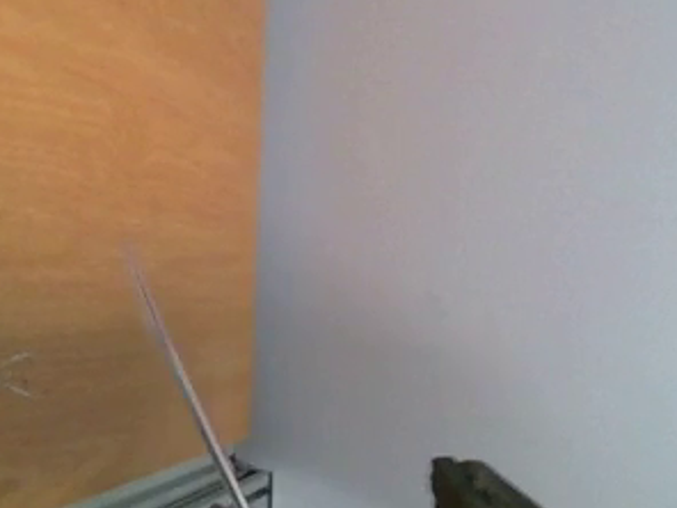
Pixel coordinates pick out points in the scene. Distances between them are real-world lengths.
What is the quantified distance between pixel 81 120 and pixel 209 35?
208 mm

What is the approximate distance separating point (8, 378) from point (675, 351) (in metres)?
0.530

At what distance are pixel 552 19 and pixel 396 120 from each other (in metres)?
0.153

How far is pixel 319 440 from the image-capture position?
0.821m

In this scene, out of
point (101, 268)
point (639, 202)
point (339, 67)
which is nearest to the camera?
point (101, 268)

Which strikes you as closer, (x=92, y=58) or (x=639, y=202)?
(x=92, y=58)

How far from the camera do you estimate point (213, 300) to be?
698 millimetres

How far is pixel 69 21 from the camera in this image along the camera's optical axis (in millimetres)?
479

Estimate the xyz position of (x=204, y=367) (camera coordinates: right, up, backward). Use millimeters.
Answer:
(-102, -86, -681)

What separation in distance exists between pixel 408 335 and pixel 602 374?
0.155 m

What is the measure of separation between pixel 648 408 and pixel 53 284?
0.494 meters

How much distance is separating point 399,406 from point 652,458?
0.197 meters

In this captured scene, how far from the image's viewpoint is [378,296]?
31.91 inches

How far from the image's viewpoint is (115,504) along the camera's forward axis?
55.1cm

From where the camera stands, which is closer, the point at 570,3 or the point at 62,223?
the point at 62,223

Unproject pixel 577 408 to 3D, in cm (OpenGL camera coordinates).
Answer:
(18.7, -12.2, -77.1)

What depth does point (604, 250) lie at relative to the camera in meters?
0.771

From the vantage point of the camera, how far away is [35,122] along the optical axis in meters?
0.449

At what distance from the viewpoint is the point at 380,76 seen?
820 mm

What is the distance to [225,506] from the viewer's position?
0.721m

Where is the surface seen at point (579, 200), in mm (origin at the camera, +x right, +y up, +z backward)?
(193, 46, -777)

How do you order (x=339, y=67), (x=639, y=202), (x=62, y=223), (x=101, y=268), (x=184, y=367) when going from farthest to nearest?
(x=339, y=67), (x=639, y=202), (x=184, y=367), (x=101, y=268), (x=62, y=223)

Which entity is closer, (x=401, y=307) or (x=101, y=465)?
(x=101, y=465)
